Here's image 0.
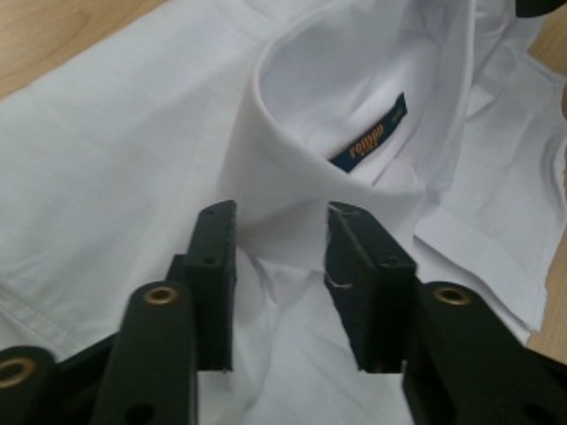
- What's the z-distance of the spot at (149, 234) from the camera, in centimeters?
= 13.1
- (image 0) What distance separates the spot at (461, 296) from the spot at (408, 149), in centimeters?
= 12.9
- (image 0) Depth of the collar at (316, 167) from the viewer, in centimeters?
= 10.0
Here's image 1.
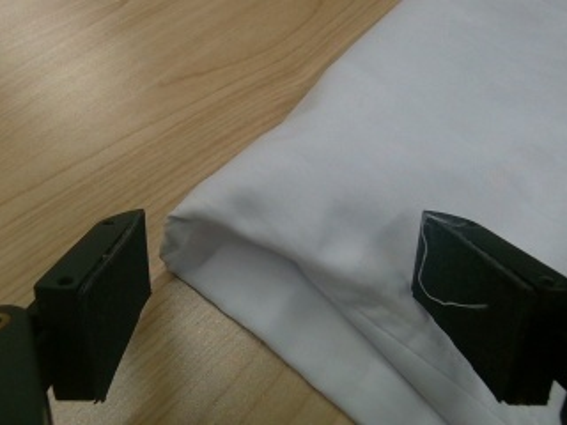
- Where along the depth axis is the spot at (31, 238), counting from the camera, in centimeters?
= 11.4
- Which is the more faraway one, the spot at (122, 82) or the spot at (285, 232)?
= spot at (122, 82)
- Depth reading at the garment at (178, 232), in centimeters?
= 9.4
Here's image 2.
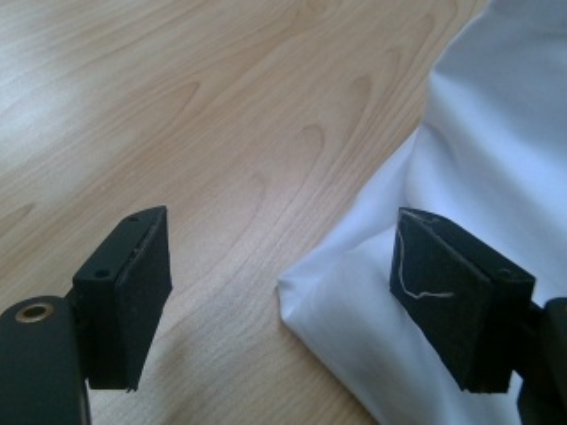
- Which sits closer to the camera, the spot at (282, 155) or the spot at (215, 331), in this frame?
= spot at (215, 331)
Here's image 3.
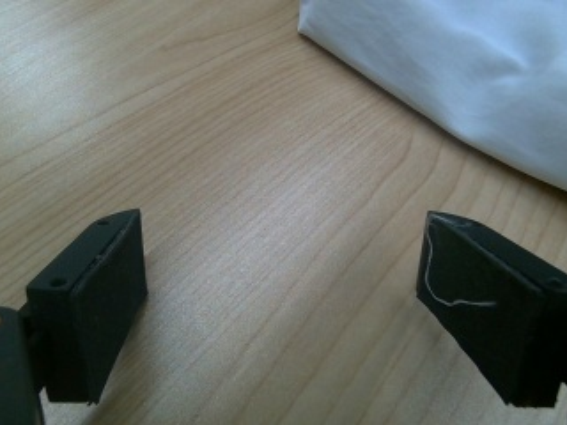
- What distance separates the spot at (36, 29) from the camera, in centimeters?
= 14.6
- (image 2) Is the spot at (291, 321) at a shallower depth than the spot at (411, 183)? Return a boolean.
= True
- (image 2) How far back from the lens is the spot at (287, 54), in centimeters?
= 21.9
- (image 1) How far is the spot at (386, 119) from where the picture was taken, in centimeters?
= 12.7
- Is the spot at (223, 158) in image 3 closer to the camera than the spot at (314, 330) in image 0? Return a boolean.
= True
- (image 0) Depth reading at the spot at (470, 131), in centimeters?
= 22.9
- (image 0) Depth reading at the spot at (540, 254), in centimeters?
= 21.1
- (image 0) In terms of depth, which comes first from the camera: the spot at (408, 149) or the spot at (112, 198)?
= spot at (112, 198)
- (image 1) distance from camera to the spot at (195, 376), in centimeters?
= 10.0
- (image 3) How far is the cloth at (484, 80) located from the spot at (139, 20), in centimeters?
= 13.5
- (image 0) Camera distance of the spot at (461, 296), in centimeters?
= 7.2
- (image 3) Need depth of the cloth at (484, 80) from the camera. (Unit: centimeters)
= 13.6
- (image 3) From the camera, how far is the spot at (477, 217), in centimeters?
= 12.7
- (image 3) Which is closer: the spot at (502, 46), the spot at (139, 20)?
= spot at (502, 46)
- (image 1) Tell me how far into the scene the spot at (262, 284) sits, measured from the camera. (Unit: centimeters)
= 9.8
